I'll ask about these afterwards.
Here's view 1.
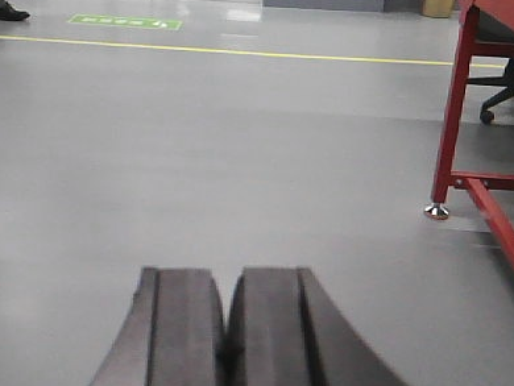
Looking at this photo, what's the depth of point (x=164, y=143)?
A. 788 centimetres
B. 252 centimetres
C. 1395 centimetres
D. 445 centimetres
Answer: B
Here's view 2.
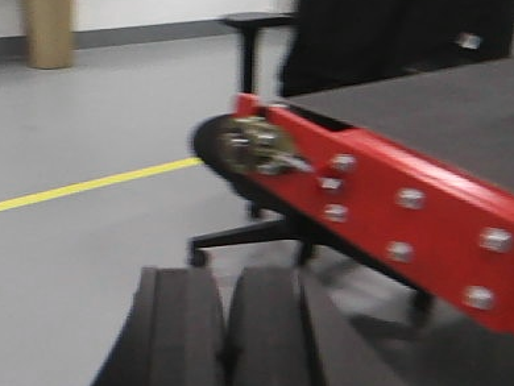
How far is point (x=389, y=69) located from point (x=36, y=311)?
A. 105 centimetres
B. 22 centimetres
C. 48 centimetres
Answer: A
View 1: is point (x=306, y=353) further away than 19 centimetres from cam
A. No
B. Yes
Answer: A
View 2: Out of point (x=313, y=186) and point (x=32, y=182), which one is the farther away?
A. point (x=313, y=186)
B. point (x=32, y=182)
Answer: B
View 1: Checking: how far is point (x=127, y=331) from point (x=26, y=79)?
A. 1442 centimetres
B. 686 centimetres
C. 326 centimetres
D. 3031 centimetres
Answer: C
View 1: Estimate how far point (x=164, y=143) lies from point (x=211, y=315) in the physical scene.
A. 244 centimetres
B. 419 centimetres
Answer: A
